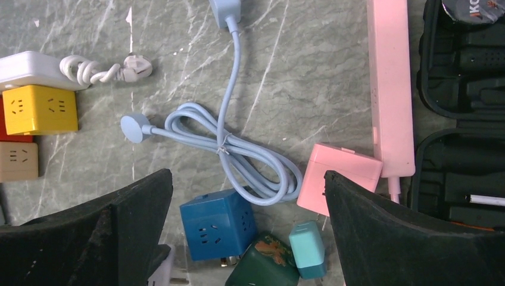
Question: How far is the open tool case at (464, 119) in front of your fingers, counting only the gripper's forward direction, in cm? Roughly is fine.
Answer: The remaining forward travel before the fingers are even with the open tool case at (464, 119) is 8 cm.

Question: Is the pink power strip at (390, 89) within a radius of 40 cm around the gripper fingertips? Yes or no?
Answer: yes

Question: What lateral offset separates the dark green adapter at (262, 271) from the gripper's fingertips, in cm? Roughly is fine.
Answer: The lateral offset of the dark green adapter at (262, 271) from the gripper fingertips is 1 cm to the right.

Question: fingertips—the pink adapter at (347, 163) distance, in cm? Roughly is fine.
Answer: The gap between the jaw tips and the pink adapter at (347, 163) is about 11 cm.

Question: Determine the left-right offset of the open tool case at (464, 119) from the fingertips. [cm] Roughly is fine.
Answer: I need to move sideways to line up with the open tool case at (464, 119), and the move is 19 cm to the right.

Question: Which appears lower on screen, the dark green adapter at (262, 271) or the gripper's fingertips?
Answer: The dark green adapter at (262, 271) is lower in the image.

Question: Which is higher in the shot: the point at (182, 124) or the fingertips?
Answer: In the shot, the point at (182, 124) appears higher than the fingertips.

